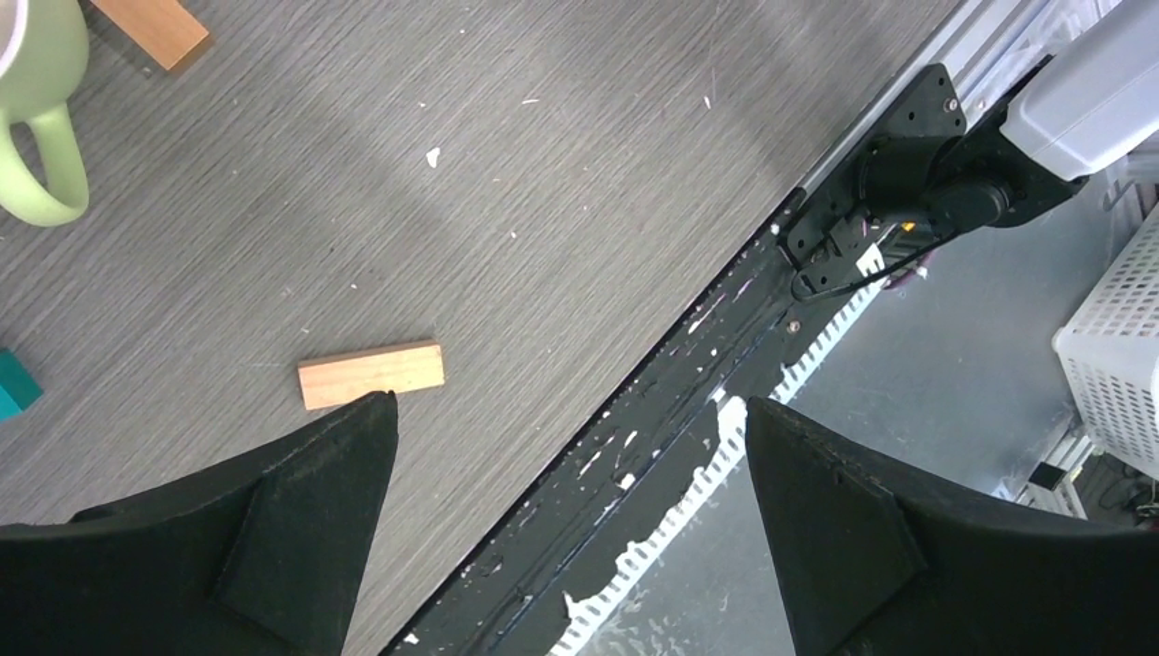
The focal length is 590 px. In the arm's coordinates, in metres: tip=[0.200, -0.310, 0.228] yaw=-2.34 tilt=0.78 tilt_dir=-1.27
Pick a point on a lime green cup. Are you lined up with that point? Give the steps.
Lime green cup: at (34, 96)
Going straight down, the gripper lands at: (414, 294)
Offset right in the image ≈ -0.134 m
Offset up in the image ≈ 0.086 m
Image right, in the arm's axes = (cos(yaw), sin(yaw)) = (cos(-2.34), sin(-2.34)) = (-0.696, -0.718)
Image up, in the arm's axes = (-sin(yaw), cos(yaw)) = (0.718, -0.696)
Move = offset right × image right + offset up × image up = -0.134 × (-0.696, -0.718) + 0.086 × (0.718, -0.696) = (0.155, 0.036) m
Target = tip + move = (0.200, -0.310) + (0.155, 0.036) = (0.355, -0.274) m
Length of the move = √(0.155² + 0.036²) = 0.159 m
Lined up (within 0.02 m)? 0.159 ≥ 0.02, so no
